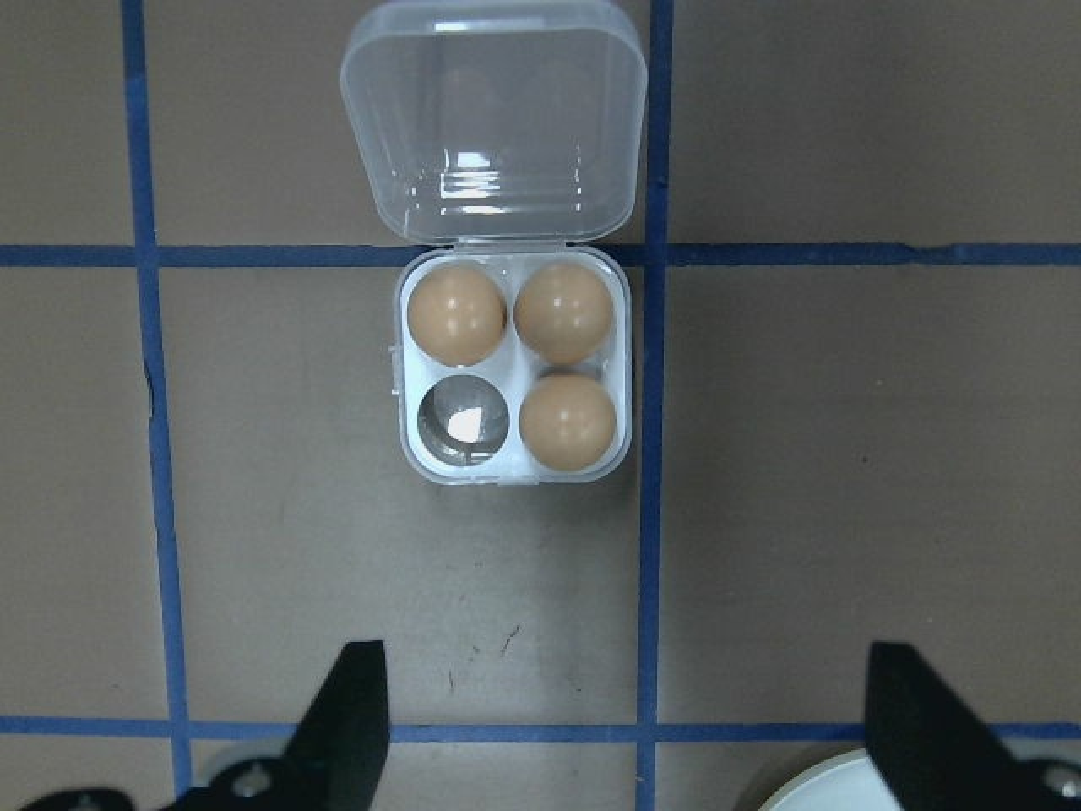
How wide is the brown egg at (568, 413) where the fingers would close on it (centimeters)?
4.0 cm
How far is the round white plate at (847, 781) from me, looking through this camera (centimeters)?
40.1 cm
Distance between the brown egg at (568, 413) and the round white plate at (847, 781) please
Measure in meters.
0.251 m
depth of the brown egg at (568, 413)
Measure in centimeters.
32.5 cm
